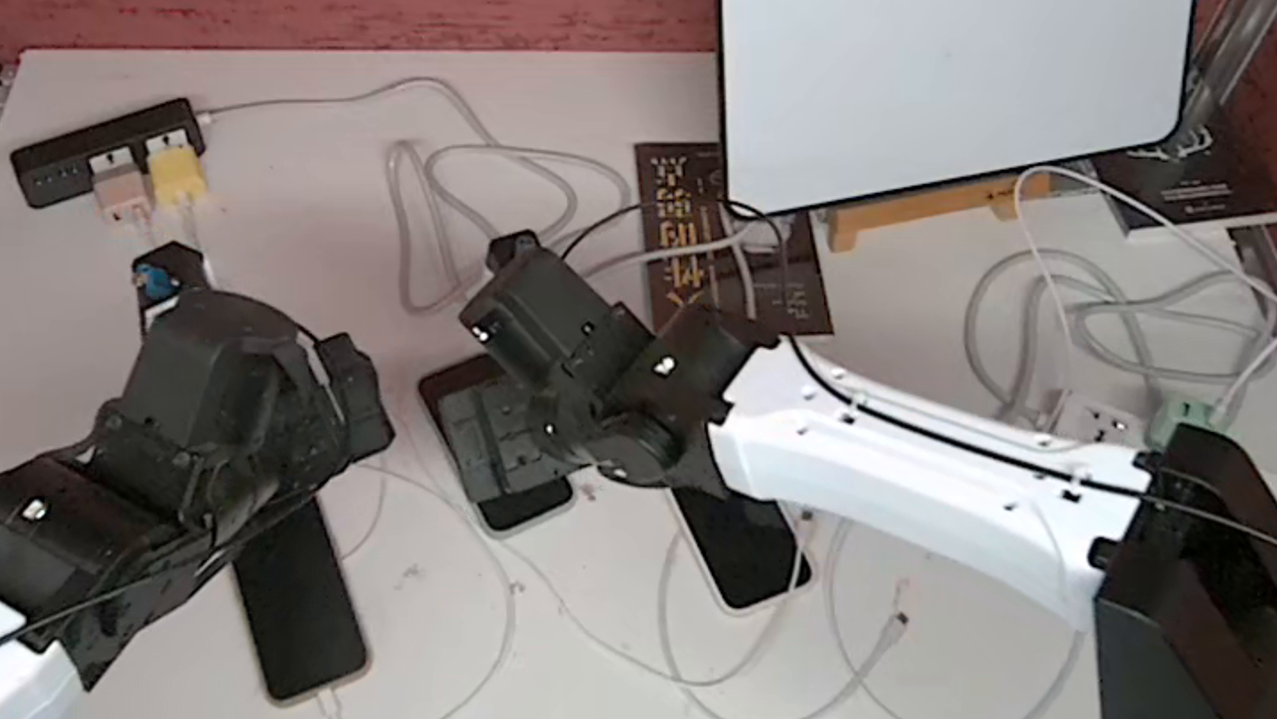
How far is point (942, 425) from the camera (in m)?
0.544
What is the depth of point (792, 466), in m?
0.577
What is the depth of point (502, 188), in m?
1.159
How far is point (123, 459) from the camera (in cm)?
56.1
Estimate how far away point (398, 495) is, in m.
0.964
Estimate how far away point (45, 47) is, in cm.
129.6
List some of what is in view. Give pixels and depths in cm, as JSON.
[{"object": "dark book", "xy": [691, 234], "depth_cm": 109.8}, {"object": "wooden panel stand", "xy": [846, 229], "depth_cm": 108.2}]
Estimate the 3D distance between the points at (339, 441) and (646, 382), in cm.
17.4
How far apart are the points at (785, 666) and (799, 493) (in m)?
0.354
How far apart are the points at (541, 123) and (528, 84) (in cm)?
4.6
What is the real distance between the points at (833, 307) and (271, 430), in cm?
59.6
